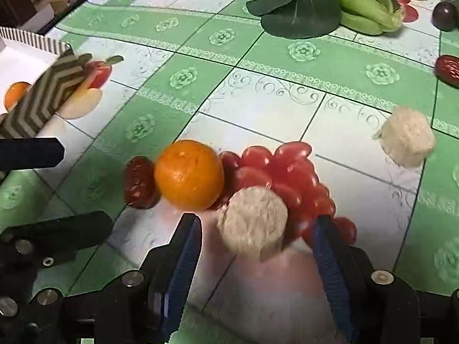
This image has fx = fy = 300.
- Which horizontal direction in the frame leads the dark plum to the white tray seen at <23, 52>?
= left
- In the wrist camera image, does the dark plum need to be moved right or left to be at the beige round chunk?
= left
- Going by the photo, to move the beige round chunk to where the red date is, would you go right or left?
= left
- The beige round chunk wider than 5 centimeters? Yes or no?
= No.
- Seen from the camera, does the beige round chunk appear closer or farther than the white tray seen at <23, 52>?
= closer
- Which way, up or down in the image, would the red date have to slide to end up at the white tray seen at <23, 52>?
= up
